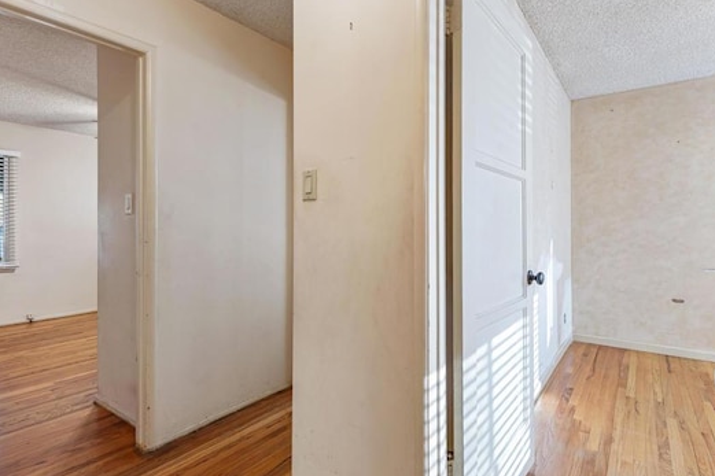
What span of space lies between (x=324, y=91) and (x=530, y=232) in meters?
1.18

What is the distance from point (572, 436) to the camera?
2105 millimetres

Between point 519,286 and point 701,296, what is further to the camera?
point 701,296

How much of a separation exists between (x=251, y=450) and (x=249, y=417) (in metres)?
0.39

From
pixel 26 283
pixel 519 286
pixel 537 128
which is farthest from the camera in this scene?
pixel 26 283

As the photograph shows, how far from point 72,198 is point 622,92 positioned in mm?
6590

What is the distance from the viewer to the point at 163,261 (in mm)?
2164

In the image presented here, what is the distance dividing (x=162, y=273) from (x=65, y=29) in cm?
120

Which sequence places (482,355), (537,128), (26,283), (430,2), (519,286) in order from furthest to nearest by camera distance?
(26,283) → (537,128) → (519,286) → (482,355) → (430,2)

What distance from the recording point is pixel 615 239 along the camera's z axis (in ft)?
11.9

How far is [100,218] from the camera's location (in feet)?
8.71

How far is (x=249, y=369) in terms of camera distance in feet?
8.56

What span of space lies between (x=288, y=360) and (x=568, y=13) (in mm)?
2926

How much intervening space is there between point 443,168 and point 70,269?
579 cm

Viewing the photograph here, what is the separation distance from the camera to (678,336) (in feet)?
10.9

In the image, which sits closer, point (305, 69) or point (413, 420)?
point (413, 420)

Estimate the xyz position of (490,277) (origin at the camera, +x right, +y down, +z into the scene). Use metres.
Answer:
(0.51, 0.15, 1.43)

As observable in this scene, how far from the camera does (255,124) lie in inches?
104

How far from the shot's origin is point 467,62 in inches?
50.4

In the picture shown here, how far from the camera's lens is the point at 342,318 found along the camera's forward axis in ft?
4.40

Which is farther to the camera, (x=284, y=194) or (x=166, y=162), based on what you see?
(x=284, y=194)

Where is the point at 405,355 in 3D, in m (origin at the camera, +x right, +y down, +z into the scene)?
(0.15, 0.36, 1.17)

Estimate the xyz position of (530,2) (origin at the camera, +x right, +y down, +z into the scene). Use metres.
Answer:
(1.00, -1.36, 2.15)
